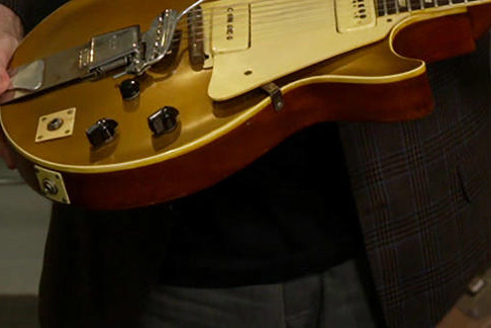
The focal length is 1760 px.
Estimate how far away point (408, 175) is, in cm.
172.5
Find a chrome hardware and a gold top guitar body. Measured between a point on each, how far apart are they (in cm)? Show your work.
Chrome hardware: pixel (107, 52), depth ≈ 162.0 cm
Gold top guitar body: pixel (221, 83), depth ≈ 156.7 cm
Offset across the image ≈ 11.3 cm
Depth offset = 162.0 - 156.7 = 5.3 cm
Straight-line distance = √(offset across the image² + depth offset²) = √(11.3² + 5.3²) = 12.5 cm
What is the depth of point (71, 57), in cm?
163.1
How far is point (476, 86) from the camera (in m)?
1.801
